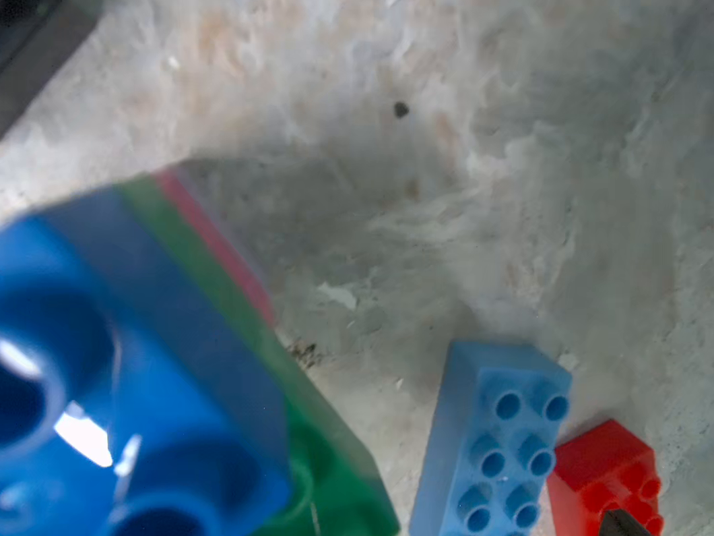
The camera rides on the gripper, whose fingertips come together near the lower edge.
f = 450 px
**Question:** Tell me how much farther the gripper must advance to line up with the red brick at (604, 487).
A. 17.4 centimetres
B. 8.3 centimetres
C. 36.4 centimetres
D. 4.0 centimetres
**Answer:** D

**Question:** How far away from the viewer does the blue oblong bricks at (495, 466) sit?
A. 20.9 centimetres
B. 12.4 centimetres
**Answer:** B

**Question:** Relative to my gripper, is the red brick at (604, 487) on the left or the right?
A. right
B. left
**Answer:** A

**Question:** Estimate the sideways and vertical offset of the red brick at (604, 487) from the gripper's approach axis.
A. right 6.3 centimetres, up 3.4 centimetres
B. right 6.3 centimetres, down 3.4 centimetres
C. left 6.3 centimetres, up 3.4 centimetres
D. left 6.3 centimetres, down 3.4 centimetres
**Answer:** B

